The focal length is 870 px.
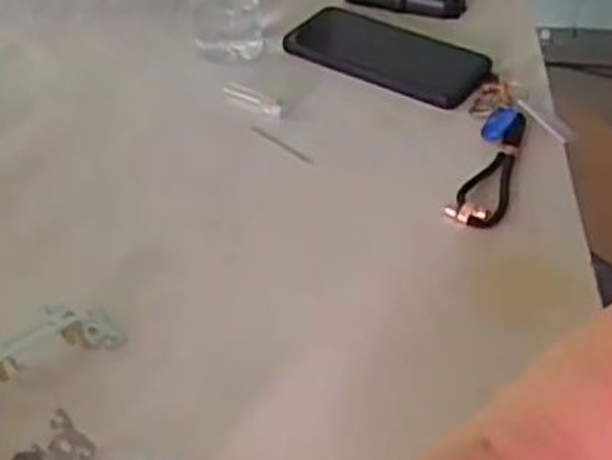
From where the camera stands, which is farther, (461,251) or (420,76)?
(420,76)

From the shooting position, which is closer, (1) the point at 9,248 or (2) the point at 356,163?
(1) the point at 9,248

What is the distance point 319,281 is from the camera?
21.51 inches

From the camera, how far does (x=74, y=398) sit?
481 mm

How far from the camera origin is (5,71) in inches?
28.96

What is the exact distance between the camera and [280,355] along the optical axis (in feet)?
1.79

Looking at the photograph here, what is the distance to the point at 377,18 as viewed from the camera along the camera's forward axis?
0.78 m

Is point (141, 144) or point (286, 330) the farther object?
point (141, 144)

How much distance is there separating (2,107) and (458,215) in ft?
1.19

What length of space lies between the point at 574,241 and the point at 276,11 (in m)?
0.38

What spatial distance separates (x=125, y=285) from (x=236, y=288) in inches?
2.63

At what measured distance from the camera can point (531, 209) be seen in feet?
1.92

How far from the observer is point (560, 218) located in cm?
58.1

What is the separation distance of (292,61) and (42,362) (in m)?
0.35

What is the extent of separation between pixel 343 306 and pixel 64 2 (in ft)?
1.31

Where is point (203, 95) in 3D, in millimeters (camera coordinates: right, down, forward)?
(-80, -106, 689)

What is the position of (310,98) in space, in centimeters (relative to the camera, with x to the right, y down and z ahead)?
(0.4, -10.6, 69.9)

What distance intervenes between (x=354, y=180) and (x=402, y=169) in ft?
0.13

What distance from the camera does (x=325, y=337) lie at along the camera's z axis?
1.781ft

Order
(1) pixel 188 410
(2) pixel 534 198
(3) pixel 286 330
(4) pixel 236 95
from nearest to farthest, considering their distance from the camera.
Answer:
(1) pixel 188 410, (3) pixel 286 330, (2) pixel 534 198, (4) pixel 236 95

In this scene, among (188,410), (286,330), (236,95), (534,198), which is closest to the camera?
(188,410)

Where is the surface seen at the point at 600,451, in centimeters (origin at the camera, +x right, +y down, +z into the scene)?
(12.9, 9.7, 37.5)

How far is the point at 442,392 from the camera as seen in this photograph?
53.2 centimetres
